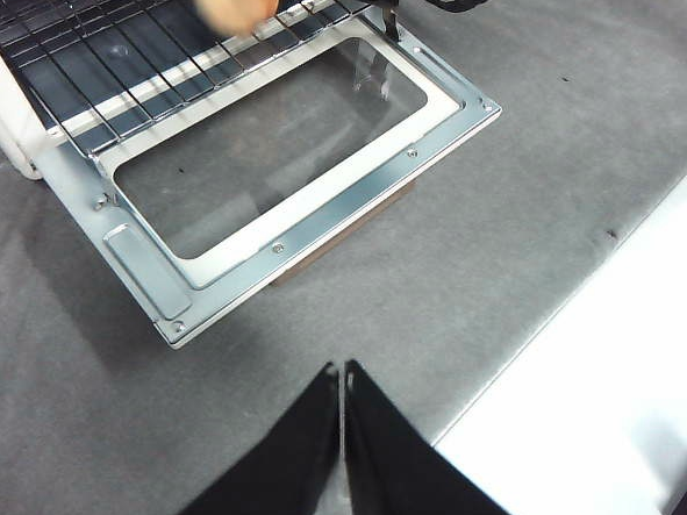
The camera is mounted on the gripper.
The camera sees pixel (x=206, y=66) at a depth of 0.385 m.
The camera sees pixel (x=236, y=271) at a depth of 0.318 m.
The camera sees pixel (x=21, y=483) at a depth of 0.294 m.
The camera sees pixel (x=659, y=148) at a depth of 0.452 m.
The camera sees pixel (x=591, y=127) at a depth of 0.455 m.
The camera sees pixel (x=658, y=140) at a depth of 0.456 m.
